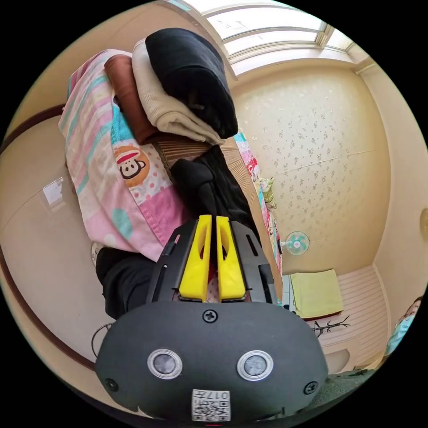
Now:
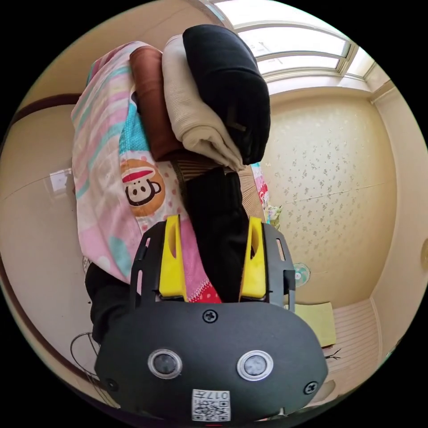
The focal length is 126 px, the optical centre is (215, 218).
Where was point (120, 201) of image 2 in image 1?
[117, 178]
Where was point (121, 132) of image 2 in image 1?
[110, 129]
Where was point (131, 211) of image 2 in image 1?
[125, 184]
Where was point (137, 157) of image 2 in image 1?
[125, 144]
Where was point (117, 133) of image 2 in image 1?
[108, 130]
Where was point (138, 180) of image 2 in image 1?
[128, 160]
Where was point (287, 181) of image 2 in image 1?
[275, 152]
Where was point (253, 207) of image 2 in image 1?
[241, 178]
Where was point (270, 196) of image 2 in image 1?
[261, 169]
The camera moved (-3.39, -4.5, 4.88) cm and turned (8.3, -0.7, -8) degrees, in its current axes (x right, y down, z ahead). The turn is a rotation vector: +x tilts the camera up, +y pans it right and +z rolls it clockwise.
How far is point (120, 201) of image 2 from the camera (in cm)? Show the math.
Match in image 1: (117, 178)
Lens distortion: too large to triangulate
Estimated depth ≈ 14.1 cm
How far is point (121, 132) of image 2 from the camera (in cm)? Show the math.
Match in image 1: (110, 129)
Lens distortion: too large to triangulate
Estimated depth ≈ 11.6 cm
